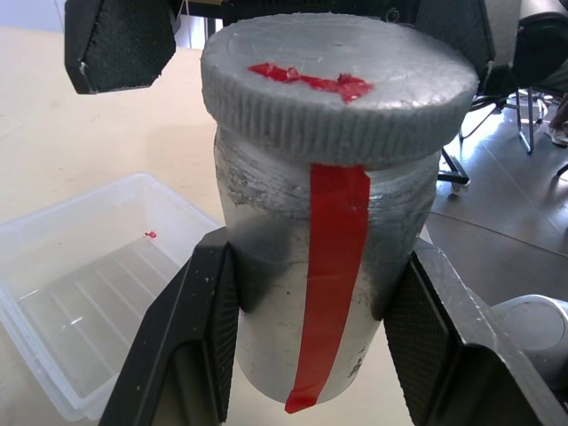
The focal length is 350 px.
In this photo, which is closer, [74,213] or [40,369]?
[40,369]

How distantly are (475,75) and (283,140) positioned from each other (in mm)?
37

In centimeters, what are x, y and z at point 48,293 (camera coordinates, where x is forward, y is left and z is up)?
(19.1, 13.0, -4.4)

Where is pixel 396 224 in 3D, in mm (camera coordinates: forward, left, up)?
(61, -20, -2)

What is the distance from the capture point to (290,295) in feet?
0.230

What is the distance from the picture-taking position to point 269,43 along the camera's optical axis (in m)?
0.065

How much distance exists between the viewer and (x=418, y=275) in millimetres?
70

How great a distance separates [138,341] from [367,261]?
4.3 cm

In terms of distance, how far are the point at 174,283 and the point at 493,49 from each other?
7.5cm

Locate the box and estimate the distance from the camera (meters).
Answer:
[80,319], 0.180 meters

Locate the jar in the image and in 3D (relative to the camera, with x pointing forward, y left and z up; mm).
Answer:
(319,293), at (68, -7, -15)

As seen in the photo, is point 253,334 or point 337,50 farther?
point 253,334

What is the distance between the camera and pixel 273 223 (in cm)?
6.1

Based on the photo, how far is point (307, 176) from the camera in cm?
5.6

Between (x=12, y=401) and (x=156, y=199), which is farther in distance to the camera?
(x=156, y=199)

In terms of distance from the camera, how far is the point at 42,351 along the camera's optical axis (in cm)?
15.8

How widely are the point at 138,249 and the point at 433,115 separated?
209mm

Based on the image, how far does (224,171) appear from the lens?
0.065 meters

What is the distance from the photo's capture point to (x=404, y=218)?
6.1 cm
